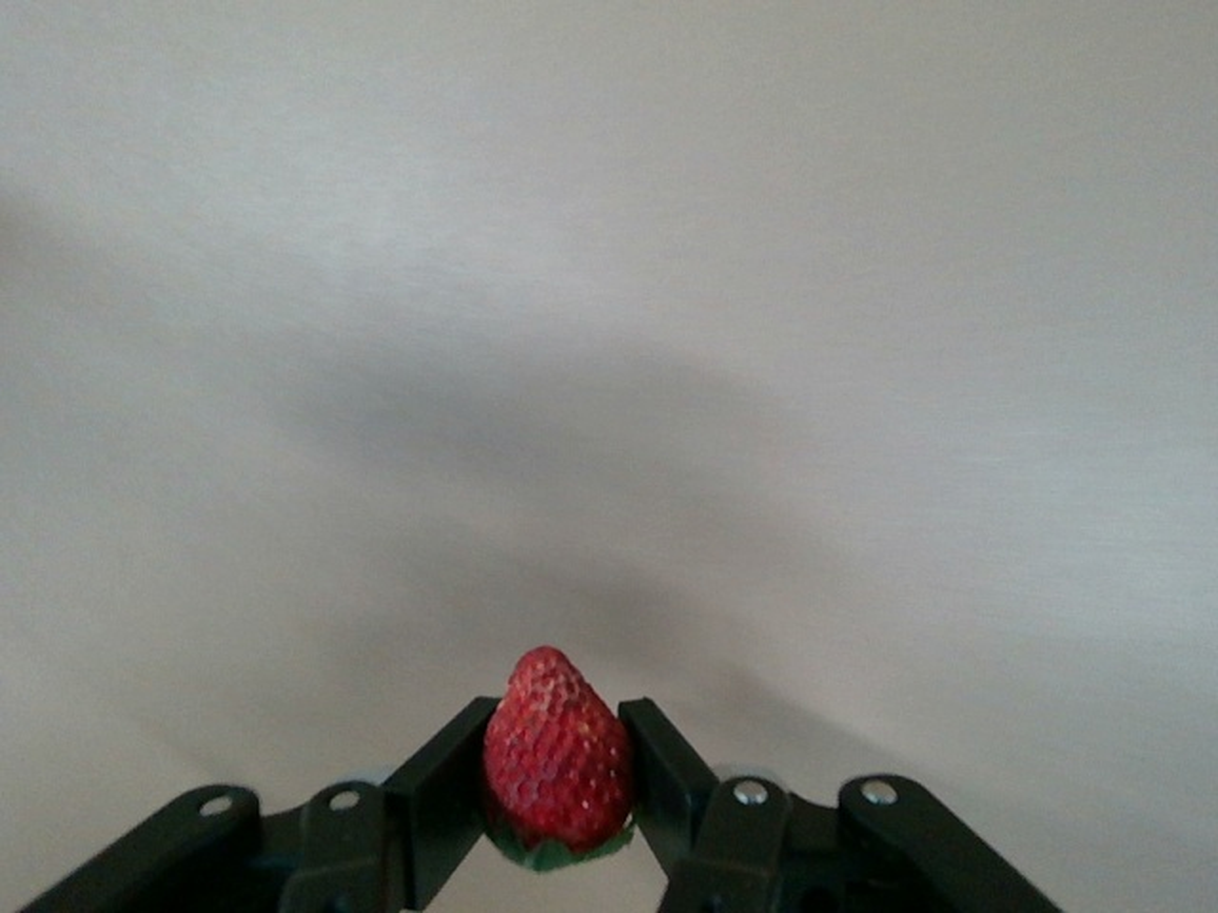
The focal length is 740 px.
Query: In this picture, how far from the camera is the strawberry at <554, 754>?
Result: approximately 0.127 m
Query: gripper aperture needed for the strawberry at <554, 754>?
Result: approximately 0.027 m
